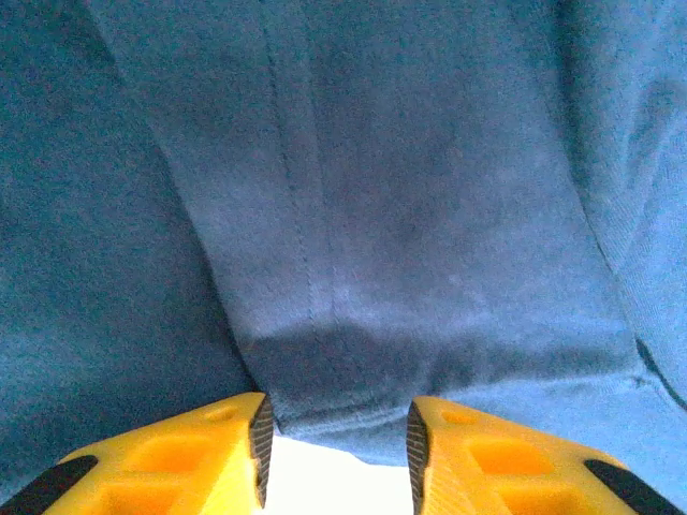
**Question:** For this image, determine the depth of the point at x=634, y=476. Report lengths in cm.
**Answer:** 6.1 centimeters

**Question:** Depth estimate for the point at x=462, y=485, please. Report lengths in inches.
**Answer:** 2.4 inches

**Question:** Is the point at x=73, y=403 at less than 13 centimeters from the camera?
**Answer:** yep

